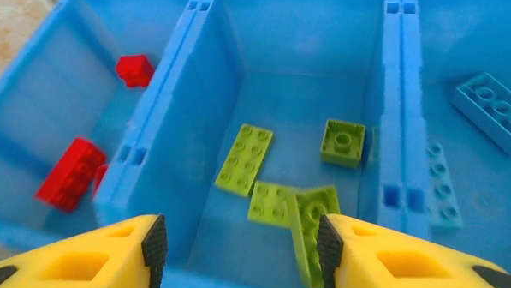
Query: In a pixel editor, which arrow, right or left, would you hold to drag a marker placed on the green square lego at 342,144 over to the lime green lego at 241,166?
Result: left
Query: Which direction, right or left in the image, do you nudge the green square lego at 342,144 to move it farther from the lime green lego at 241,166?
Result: right
